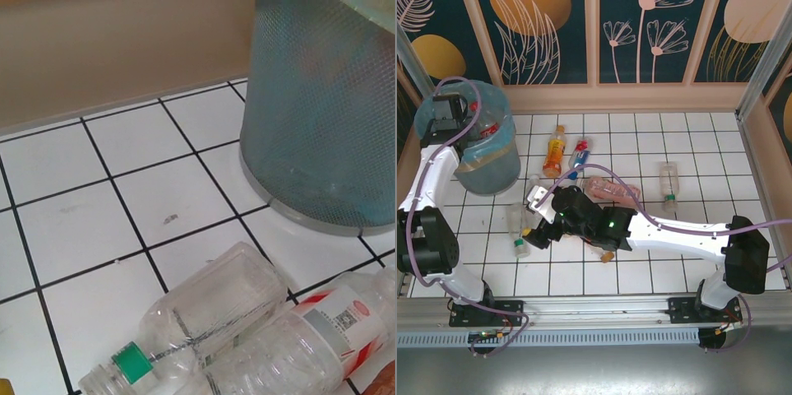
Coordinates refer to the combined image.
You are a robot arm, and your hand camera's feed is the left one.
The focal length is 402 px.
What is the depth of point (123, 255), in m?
0.372
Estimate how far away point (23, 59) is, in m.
0.470
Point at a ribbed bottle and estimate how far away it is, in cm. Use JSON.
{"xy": [283, 386], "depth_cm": 26.1}
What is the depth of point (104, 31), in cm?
48.7
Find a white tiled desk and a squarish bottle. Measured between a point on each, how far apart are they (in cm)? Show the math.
White tiled desk: pixel (61, 234), depth ≈ 38.0 cm
Squarish bottle: pixel (202, 316), depth ≈ 28.6 cm
Difference in the image plane ≈ 14.7 cm
Depth difference = 38.0 - 28.6 = 9.4 cm
Straight-line distance = √(difference in the image plane² + depth difference²) = √(14.7² + 9.4²) = 17.4 cm
